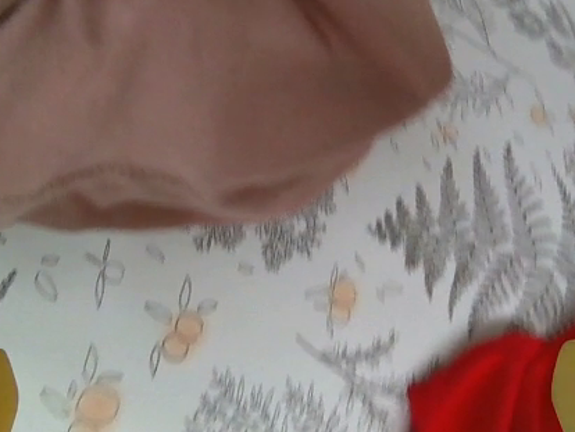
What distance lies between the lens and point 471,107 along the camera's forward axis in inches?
9.86

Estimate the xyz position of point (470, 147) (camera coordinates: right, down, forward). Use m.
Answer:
(0.083, -0.031, 0.247)

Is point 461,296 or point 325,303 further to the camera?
point 461,296

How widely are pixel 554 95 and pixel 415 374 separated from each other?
0.523 feet

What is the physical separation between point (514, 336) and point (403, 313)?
0.051 m

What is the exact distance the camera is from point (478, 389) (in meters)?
0.214

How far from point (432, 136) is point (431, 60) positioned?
125 millimetres

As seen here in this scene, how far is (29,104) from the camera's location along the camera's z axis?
0.087 metres

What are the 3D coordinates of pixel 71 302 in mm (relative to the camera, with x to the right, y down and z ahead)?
(-69, 28, 174)

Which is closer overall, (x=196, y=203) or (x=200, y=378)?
(x=196, y=203)

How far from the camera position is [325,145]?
121mm

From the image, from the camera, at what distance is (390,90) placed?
0.119 meters

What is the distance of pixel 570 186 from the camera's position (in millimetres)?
269

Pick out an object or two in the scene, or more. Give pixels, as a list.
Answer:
- pink shirt [145,32]

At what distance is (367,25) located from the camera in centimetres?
10.3

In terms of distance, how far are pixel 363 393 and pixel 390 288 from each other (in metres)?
0.042

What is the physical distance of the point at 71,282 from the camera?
0.574ft

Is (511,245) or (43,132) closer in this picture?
(43,132)
